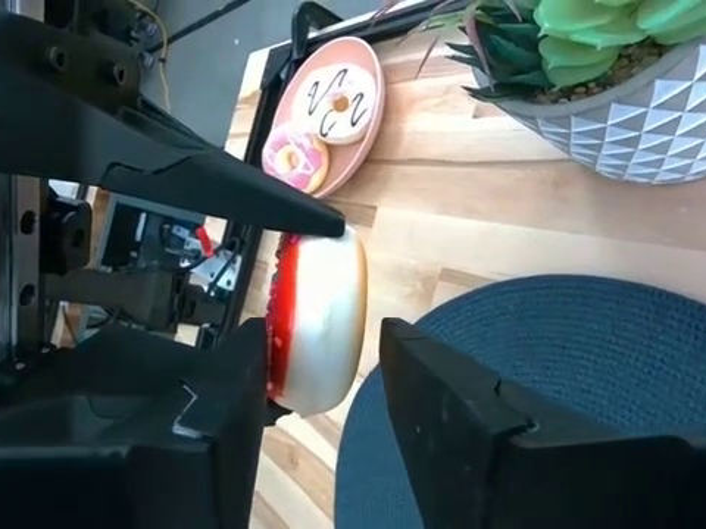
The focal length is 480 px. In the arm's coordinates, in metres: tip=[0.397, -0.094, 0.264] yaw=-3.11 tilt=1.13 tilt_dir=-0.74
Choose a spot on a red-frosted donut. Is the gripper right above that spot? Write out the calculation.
Red-frosted donut: at (321, 278)
Going straight down, the gripper lands at: (333, 343)
Gap right in the picture: about 0.010 m (as if seen from straight overhead; perspective puts the point's pixel left of the landing spot)
Gap up in the picture: about 0.011 m
Picture right, in the arm's axes = (cos(yaw), sin(yaw)) = (cos(-3.11), sin(-3.11)) = (-1.000, -0.032)
Picture up, in the arm's axes = (-sin(yaw), cos(yaw)) = (0.032, -1.000)
Move = gap right * picture right + gap up * picture up = 0.010 * (-1.000, -0.032) + 0.011 * (0.032, -1.000) = (-0.010, -0.011) m
New position = tip + move = (0.397, -0.094) + (-0.010, -0.011) = (0.387, -0.105) m
Distance to move = sqrt((-0.010)^2 + (-0.011)^2) = 0.015 m
Lined up (within 0.02 m)? 0.015 < 0.02, so yes
